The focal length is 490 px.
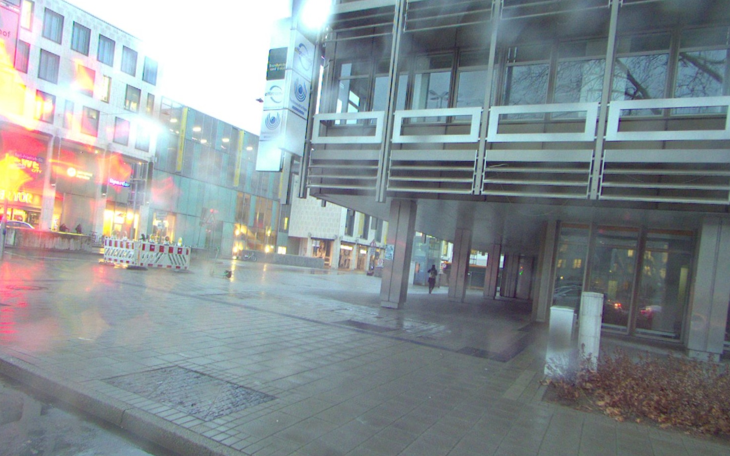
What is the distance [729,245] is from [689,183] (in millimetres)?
1556

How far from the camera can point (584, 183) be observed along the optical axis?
11.0 metres

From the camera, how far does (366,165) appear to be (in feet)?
47.5

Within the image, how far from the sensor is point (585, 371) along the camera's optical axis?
653cm

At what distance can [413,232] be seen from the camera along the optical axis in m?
14.5

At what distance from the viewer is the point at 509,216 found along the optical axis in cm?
1548

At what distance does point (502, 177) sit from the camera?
42.1ft

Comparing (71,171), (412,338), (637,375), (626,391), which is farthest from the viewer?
(71,171)

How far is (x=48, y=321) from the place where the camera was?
22.5 feet

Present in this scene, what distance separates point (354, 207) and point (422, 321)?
6.36 metres

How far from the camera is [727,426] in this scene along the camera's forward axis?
18.2ft

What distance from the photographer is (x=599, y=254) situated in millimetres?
14628

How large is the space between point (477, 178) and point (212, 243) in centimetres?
1680

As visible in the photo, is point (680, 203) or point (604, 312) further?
point (680, 203)

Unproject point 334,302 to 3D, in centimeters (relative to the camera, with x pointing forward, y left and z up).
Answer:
(1416, 90, -211)

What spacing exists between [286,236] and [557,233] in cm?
6689

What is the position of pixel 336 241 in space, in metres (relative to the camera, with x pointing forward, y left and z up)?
(75.06, 4.38, -2.04)

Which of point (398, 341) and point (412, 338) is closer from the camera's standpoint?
point (398, 341)

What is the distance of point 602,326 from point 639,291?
788 centimetres

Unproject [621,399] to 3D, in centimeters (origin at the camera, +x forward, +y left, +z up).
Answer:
(596, -310, -201)

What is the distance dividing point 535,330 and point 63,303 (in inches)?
421

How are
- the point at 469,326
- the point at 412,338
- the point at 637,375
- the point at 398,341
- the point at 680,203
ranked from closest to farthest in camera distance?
the point at 637,375 < the point at 398,341 < the point at 412,338 < the point at 680,203 < the point at 469,326

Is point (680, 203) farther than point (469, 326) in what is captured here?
No
